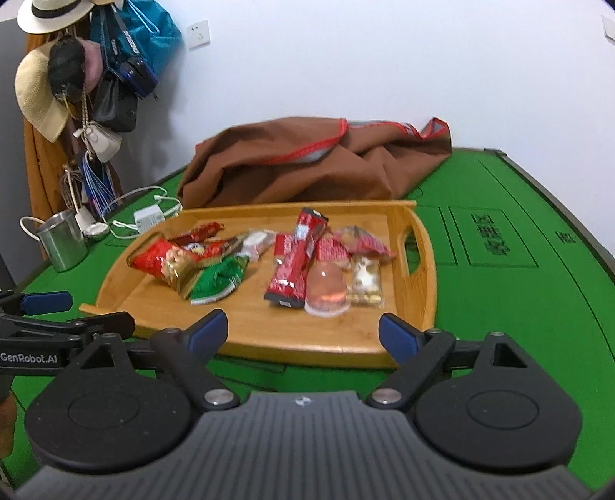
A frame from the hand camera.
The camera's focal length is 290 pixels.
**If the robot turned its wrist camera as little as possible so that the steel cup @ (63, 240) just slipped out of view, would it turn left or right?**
right

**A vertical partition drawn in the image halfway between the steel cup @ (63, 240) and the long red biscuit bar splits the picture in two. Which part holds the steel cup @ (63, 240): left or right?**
left

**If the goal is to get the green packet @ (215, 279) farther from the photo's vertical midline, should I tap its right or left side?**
right

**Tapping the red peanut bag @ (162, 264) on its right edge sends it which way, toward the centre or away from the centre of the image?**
away from the centre

